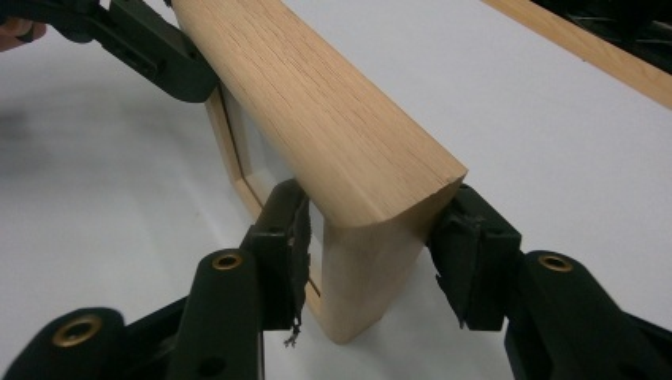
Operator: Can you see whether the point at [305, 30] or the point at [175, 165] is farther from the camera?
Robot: the point at [175, 165]
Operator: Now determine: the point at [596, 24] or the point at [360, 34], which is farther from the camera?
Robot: the point at [596, 24]
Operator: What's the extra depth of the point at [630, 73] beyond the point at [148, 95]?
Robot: approximately 0.088 m
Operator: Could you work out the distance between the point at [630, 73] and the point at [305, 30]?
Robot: approximately 0.397 m
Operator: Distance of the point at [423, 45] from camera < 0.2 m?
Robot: no
